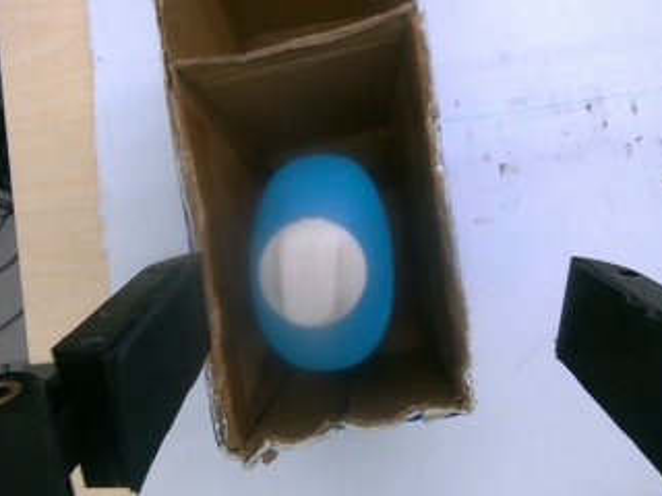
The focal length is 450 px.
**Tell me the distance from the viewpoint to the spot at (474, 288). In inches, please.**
About 12.6 inches.

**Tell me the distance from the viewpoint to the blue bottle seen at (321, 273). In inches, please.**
About 5.0 inches.

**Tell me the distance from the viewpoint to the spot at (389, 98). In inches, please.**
About 10.0 inches.

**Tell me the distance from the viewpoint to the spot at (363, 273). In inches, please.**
About 5.3 inches.

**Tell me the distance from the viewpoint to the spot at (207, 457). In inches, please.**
About 13.3 inches.

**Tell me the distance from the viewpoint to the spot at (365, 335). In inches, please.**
About 6.2 inches.

